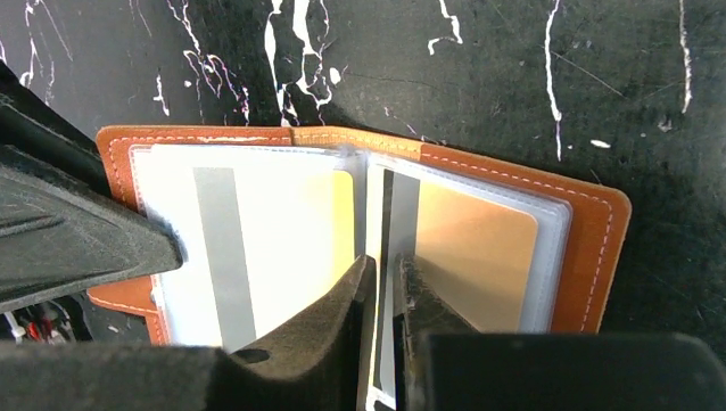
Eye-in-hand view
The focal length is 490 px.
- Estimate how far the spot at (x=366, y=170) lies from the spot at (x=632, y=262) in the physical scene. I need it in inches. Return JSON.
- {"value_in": 3.1}
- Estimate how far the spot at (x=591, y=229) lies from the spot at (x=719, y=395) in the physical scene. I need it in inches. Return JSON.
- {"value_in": 3.8}
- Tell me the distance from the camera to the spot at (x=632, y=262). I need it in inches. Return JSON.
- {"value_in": 4.7}
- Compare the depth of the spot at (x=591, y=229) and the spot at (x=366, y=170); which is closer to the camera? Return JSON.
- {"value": "spot at (x=591, y=229)"}
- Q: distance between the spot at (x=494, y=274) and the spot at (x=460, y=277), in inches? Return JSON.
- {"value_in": 0.4}
